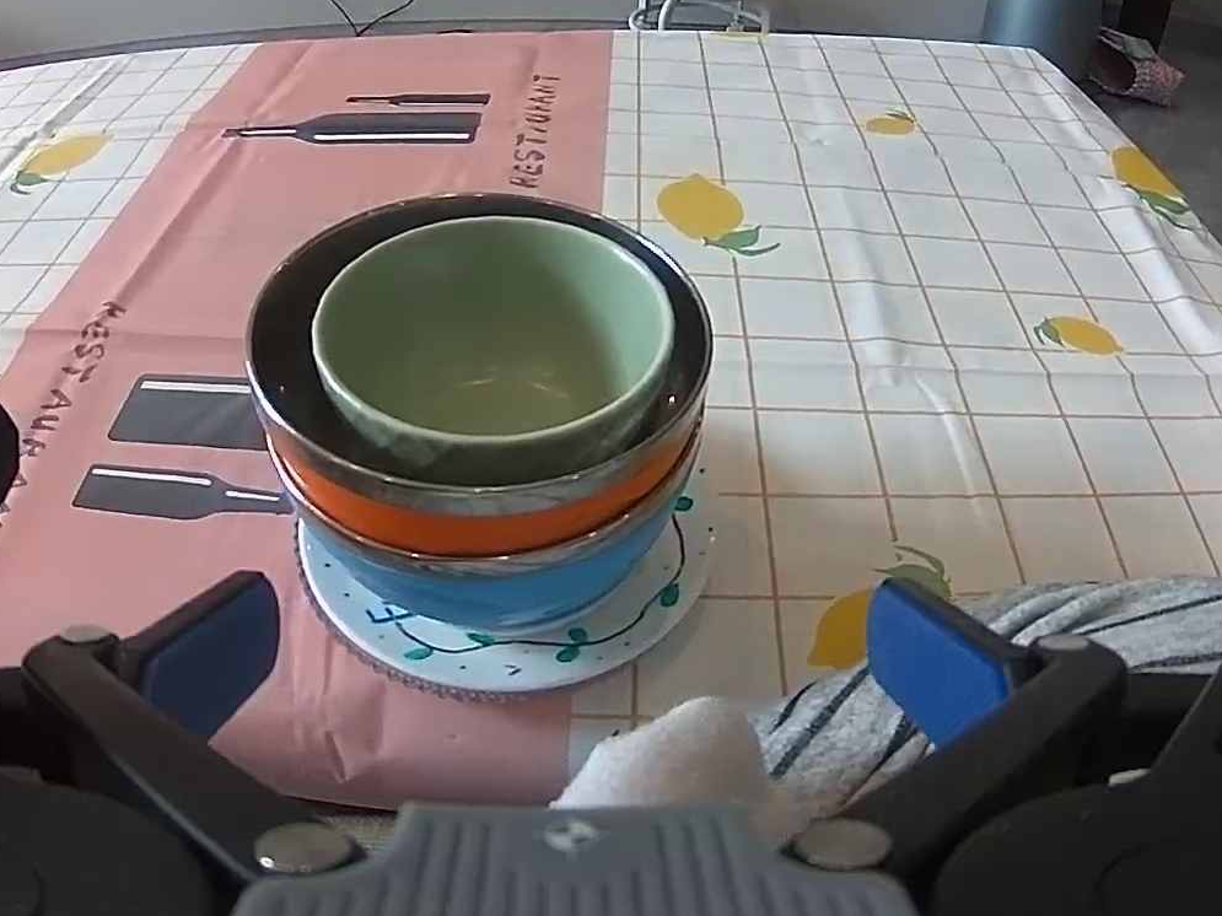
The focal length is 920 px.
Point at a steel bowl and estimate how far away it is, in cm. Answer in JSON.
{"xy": [545, 513], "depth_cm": 21.8}
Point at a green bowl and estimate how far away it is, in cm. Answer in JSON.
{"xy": [478, 348], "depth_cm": 28.1}
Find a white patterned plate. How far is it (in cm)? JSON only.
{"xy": [566, 652], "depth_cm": 28.3}
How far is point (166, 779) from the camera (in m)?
0.062
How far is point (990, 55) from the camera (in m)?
0.718
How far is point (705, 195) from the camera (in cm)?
52.6
